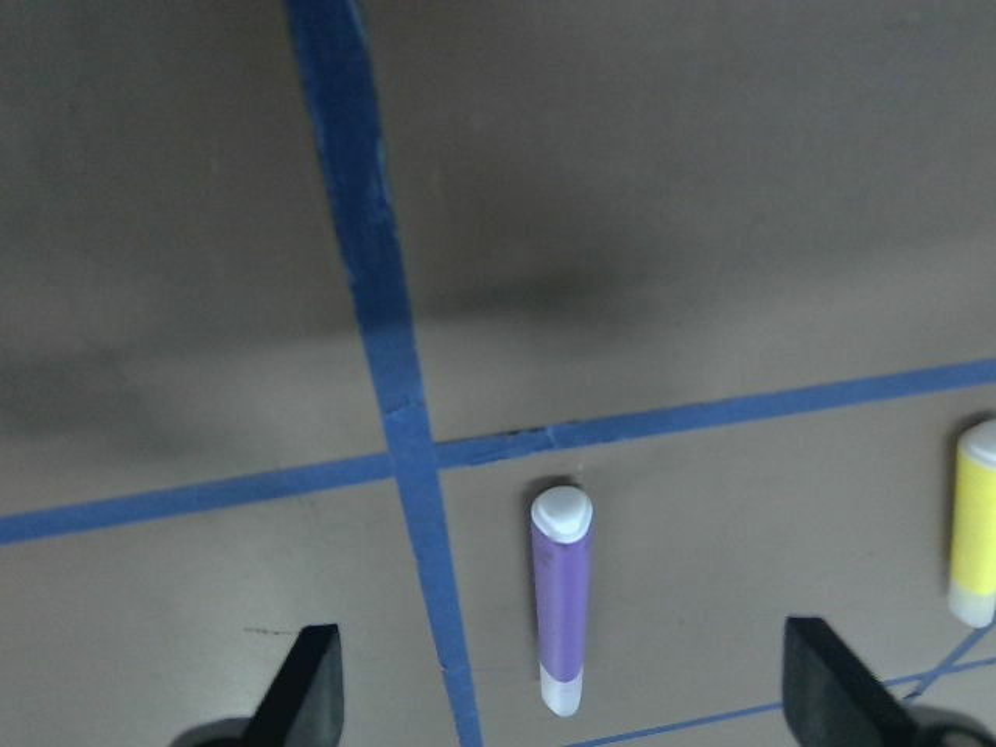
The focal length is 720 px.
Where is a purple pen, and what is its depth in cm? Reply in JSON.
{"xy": [562, 509], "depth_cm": 17.5}
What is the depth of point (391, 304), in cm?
13.2
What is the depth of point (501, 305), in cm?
13.7
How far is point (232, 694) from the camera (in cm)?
23.3
